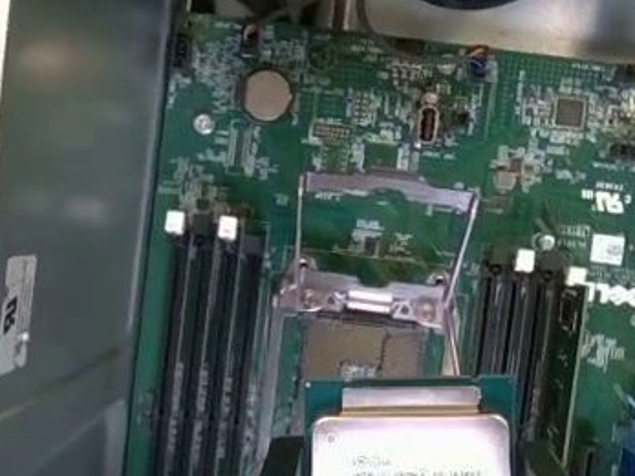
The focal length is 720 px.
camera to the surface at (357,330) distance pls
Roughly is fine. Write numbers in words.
Eleven inches

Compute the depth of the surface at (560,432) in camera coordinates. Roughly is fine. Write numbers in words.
Ten inches

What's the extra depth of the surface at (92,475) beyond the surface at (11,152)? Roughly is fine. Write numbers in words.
Four inches

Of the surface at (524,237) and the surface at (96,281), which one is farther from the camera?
The surface at (524,237)

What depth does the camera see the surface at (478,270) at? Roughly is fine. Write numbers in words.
Eleven inches

